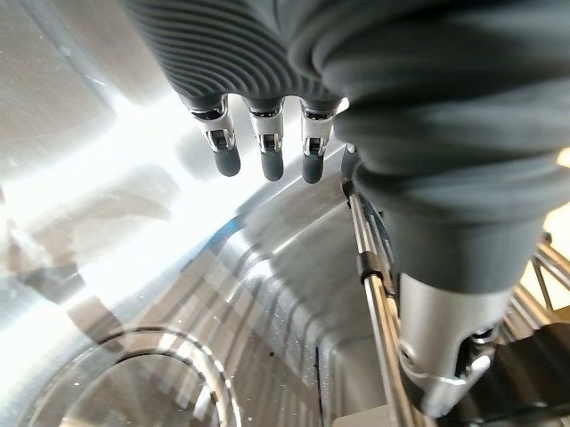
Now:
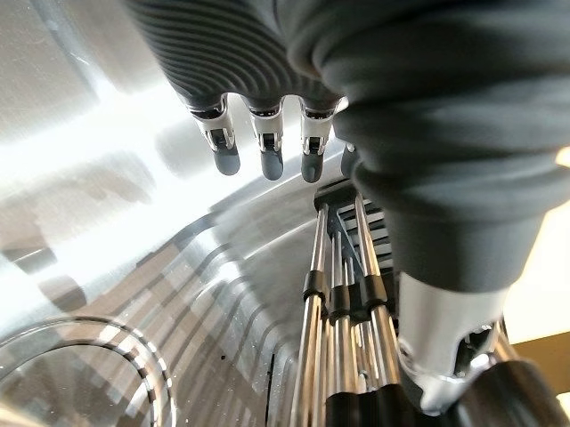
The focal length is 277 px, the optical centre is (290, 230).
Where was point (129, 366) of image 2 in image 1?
[189, 370]
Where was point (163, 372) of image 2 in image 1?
[221, 373]
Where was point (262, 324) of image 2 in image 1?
[301, 318]
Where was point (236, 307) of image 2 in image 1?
[275, 304]
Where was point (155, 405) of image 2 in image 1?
[218, 406]
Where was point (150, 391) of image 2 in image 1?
[212, 393]
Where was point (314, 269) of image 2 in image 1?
[364, 250]
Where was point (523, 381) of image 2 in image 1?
on the gripper
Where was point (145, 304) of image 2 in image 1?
[194, 309]
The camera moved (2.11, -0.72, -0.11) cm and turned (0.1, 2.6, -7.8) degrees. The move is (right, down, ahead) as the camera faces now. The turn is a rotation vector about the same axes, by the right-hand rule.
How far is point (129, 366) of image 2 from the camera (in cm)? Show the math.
In image 1: (189, 370)
Lens distortion: small
Corrected for the turn = (189, 370) rotated by (-0.1, -2.6, 7.8) degrees = (156, 357)
Shift in x = 156 − 129 = 27 px
Pixels from centre = 156 − 290 = -134 px
Depth = (focal length × move right − pixels from centre × move ahead) / shift = (277 × 2.11 − (-134) × (-0.11)) / 27 = (584.47 − 14.74) / 27 = 569.73 / 27 = 21.1 cm
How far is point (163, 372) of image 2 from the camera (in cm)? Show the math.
In image 1: (221, 373)
Lens distortion: small
Corrected for the turn = (221, 373) rotated by (-0.1, -2.6, 7.8) degrees = (188, 364)
Shift in x = 188 − 163 = 25 px
Pixels from centre = 188 − 290 = -102 px
Depth = (focal length × move right − pixels from centre × move ahead) / shift = (277 × 2.11 − (-102) × (-0.11)) / 25 = (584.47 − 11.22) / 25 = 573.25 / 25 = 22.9 cm
